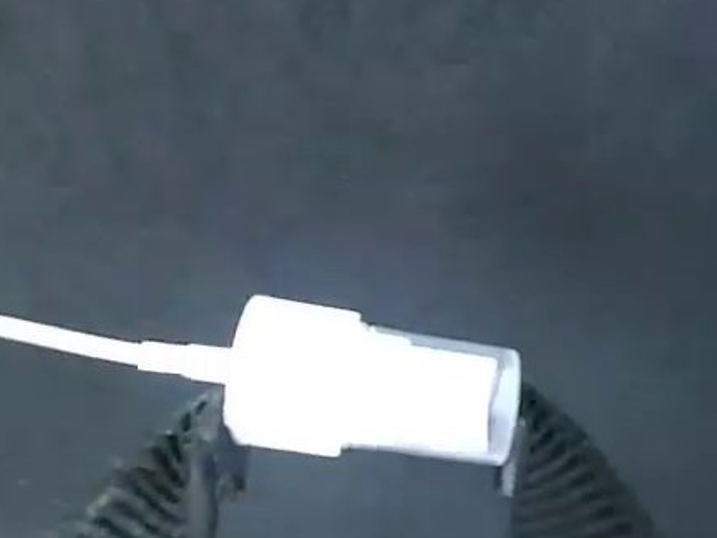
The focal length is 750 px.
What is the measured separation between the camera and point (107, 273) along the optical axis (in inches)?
7.62

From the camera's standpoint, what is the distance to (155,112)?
0.186 m

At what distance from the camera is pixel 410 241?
7.73 inches

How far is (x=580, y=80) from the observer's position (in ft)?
0.624

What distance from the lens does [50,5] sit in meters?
0.179

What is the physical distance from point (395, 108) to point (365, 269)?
4.1cm

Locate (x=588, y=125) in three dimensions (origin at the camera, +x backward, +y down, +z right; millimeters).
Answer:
(-193, -36, 57)

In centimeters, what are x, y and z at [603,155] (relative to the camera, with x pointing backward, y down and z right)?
(-19.4, -2.9, 6.2)

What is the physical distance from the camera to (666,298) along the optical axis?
0.670 feet

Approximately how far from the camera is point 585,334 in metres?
0.205

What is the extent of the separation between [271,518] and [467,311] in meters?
0.082

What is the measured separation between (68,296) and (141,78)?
0.059 metres

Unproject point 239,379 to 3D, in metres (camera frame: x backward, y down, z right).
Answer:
(-0.118, 0.018, -0.019)

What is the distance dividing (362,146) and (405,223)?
2.2 cm

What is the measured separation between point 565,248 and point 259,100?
0.087 metres

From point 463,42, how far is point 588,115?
3.6 cm

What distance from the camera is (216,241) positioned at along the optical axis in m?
0.193

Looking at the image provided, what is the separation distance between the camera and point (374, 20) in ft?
0.604
